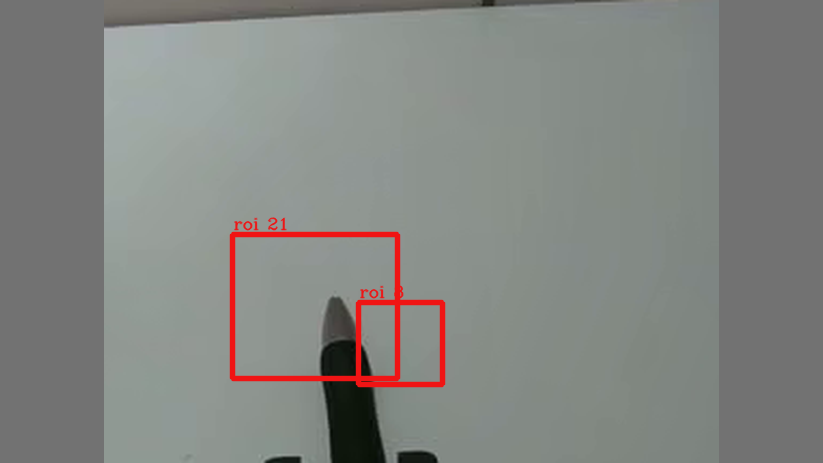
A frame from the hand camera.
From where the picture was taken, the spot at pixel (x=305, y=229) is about 9.5 inches away.
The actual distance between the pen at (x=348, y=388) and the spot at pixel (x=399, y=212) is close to 2.9 inches.
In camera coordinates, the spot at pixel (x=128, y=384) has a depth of 8.1 inches.
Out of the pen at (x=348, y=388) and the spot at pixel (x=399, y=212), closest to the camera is the pen at (x=348, y=388).
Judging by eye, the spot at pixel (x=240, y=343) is 8.5 inches from the camera.
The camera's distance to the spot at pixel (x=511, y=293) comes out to 9.1 inches.
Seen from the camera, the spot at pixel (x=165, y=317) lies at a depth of 8.6 inches.
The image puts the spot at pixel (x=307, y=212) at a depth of 9.6 inches.
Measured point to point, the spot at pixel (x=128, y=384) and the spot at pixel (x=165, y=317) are 0.8 inches apart.
